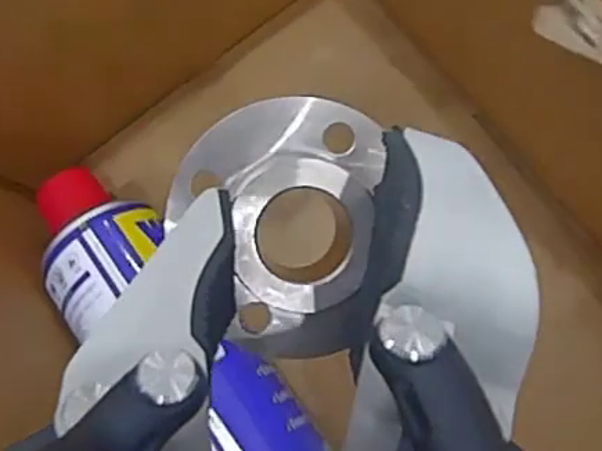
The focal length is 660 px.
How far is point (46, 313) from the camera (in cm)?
30.1
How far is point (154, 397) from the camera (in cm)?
8.4
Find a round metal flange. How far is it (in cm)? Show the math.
Location: (280, 144)
Endpoints: (260, 353), (283, 99)
Size in the image = sqrt((283 - 260)^2 + (353 - 99)^2) = 255 px
True size ≈ 4.9 cm
Depth = focal length * true size / size in the image = 660 * 4.9 / 255 = 12.7 cm
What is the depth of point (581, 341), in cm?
28.1
